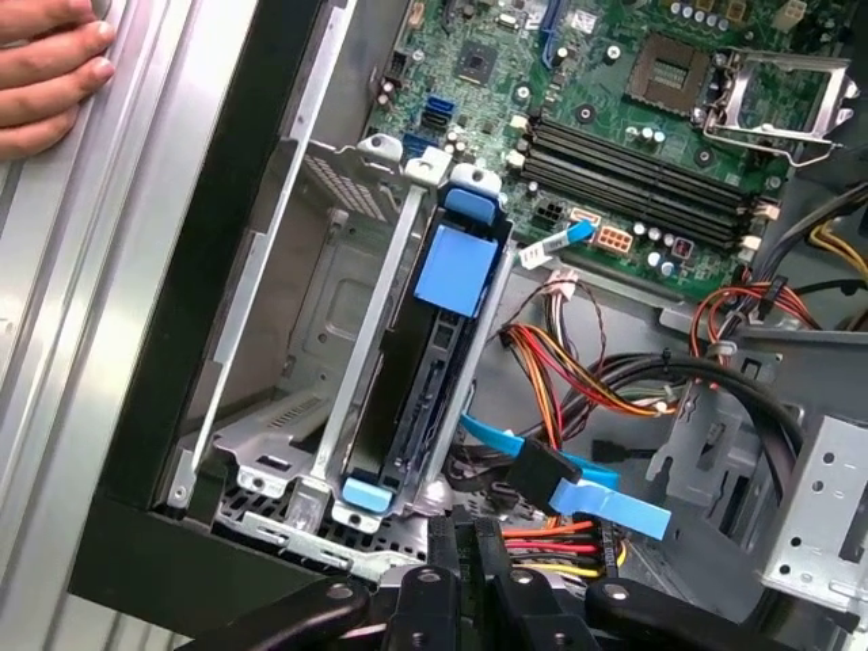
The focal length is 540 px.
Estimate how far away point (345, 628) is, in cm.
9.7
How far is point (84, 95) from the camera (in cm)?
33.2
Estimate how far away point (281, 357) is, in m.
0.32
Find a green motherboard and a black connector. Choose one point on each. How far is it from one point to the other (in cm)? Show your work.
Green motherboard: pixel (475, 54), depth ~ 31.6 cm
Black connector: pixel (540, 467), depth ~ 13.6 cm
Gap in the image plane ~ 19.9 cm
Depth gap = 31.6 - 13.6 = 18.0 cm
Total distance = sqrt(gap in the image plane**2 + depth gap**2) = sqrt(19.9**2 + 18.0**2) = 26.8 cm
